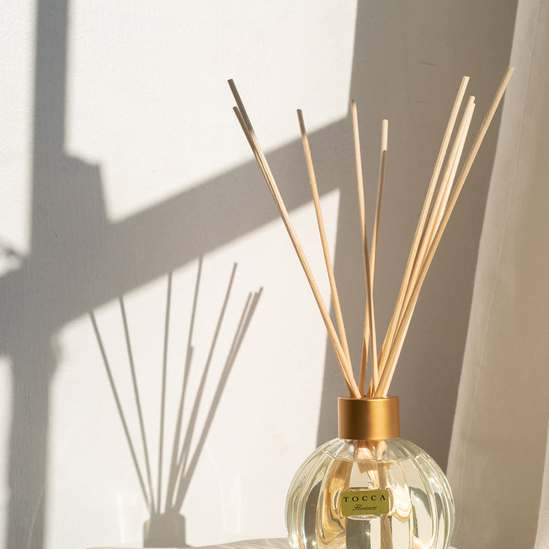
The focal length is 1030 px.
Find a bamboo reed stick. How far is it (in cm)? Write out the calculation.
Location: (447, 218)
Edge pixels: (382, 395), (506, 69)
Span in pixels = √((506 - 382)² + (395 - 69)²) = 349 px
Actual span ≈ 18.8 cm
Depth = focal length × actual span / span in pixels = 1030 × 18.8 / 349 = 55.5 cm
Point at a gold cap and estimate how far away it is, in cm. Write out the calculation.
Location: (369, 419)
Edge pixels: (337, 419), (399, 417)
Span in pixels = √((399 - 337)² + (419 - 417)²) = 62 px
Actual span ≈ 3.3 cm
Depth = focal length × actual span / span in pixels = 1030 × 3.3 / 62 = 54.8 cm
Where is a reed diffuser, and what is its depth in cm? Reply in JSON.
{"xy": [369, 463], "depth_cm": 54.8}
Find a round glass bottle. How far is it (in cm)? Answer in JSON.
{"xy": [369, 505], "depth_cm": 53.4}
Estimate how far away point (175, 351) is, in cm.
69.3
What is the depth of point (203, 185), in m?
0.696
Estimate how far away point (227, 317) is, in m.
0.707
